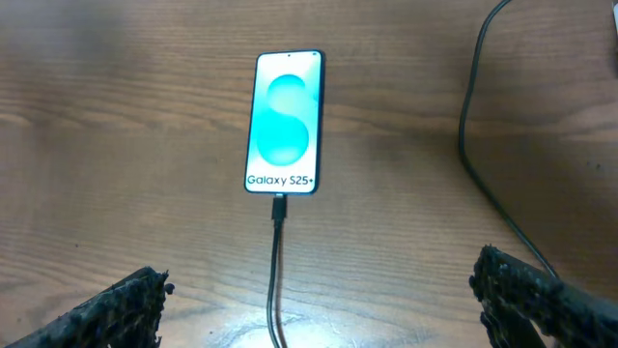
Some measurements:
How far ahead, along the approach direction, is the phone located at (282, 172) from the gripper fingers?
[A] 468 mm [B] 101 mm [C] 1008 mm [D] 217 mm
D
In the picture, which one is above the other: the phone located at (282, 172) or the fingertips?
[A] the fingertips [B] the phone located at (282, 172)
B
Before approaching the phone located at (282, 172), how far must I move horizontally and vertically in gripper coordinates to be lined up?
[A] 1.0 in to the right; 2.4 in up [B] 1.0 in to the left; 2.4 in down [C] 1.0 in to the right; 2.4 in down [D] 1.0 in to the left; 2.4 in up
B
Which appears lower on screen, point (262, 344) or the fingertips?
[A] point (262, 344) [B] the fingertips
A
